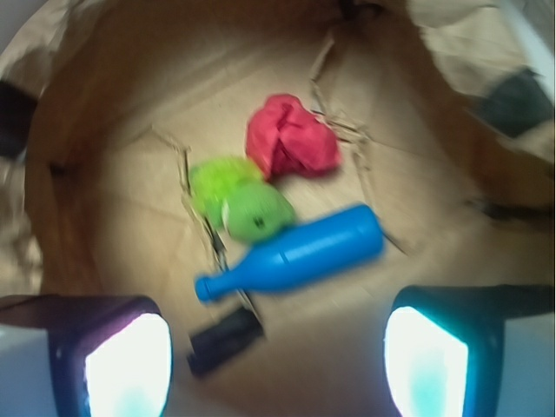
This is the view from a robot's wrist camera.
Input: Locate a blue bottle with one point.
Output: column 295, row 252
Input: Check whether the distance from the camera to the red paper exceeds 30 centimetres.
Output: No.
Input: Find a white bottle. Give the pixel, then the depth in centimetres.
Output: I can't find the white bottle in this picture.
